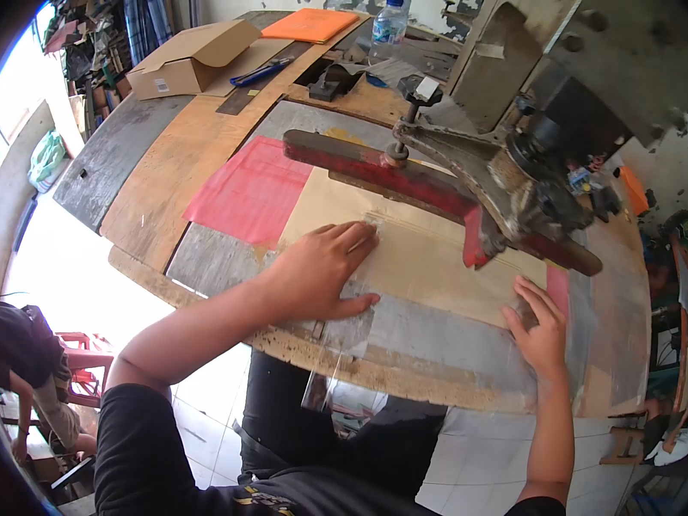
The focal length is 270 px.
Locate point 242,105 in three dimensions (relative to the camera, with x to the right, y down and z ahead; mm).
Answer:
(-213, -308, 446)

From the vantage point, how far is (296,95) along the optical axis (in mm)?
471

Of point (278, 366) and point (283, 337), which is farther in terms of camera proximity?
point (278, 366)

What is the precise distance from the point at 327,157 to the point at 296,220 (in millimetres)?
117

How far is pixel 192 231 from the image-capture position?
0.350 metres

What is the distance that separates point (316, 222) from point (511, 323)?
0.328 meters

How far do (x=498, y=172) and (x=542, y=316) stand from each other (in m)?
0.236

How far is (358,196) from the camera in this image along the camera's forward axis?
0.391m

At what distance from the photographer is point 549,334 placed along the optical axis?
28.1 centimetres

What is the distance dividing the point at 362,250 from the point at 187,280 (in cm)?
24.6

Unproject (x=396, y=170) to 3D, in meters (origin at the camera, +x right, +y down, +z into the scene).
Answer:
(0.054, -0.092, 0.265)

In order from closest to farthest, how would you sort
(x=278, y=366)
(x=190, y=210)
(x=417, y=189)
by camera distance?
(x=417, y=189) → (x=190, y=210) → (x=278, y=366)

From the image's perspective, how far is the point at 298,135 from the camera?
0.906ft

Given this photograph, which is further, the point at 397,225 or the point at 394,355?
the point at 397,225

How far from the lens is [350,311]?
0.312 metres

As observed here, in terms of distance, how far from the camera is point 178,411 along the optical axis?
952 mm

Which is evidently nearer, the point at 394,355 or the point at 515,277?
the point at 394,355

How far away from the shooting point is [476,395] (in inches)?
12.06

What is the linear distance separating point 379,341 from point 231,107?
515 mm

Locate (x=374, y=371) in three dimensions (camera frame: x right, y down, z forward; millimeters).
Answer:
(37, 145, 314)

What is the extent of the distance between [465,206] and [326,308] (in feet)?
0.643

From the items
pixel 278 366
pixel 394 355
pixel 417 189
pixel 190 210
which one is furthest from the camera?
pixel 278 366

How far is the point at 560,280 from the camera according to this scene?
379 mm
